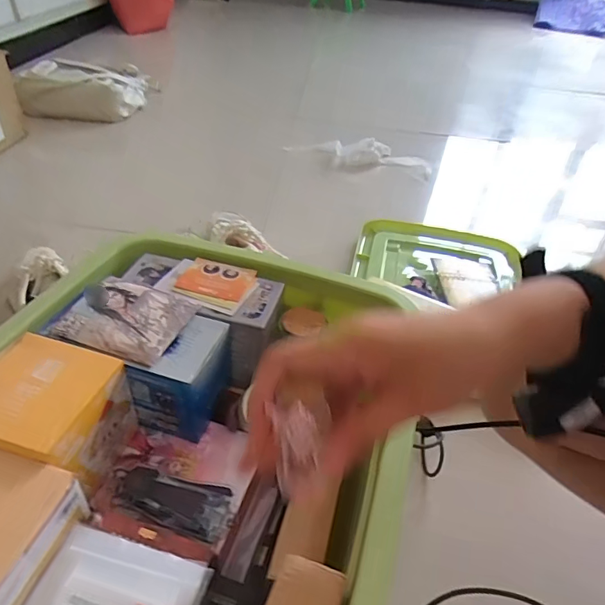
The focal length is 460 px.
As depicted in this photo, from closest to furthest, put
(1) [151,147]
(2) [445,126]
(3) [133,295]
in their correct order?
(3) [133,295], (1) [151,147], (2) [445,126]

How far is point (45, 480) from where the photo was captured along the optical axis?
304mm

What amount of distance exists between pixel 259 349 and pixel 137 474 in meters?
0.146

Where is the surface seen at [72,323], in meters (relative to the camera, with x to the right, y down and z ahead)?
(-0.195, 0.018, 0.394)

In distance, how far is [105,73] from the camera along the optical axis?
150.1 centimetres

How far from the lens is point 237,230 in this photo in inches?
33.97

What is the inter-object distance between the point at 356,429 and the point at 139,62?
7.646 ft

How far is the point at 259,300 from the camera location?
1.471ft

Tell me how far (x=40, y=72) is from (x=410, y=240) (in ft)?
4.060

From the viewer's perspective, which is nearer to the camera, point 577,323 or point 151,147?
point 577,323

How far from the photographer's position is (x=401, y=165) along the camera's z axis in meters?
1.326

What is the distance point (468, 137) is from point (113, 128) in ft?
5.369

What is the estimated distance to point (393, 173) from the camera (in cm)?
135.5

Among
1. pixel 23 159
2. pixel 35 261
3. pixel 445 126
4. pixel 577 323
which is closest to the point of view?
pixel 577 323

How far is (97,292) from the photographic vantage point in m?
0.430

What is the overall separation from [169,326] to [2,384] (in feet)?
0.416

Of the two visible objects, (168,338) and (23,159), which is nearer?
(168,338)

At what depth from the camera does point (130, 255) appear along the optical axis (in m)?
0.489

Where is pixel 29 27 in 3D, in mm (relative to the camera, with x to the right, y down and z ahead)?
(-1228, -1240, 2092)

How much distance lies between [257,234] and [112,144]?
37.76 inches

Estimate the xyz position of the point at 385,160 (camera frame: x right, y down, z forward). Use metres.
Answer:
(0.233, -0.400, 1.313)

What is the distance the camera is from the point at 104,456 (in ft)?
1.208

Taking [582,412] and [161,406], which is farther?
[161,406]
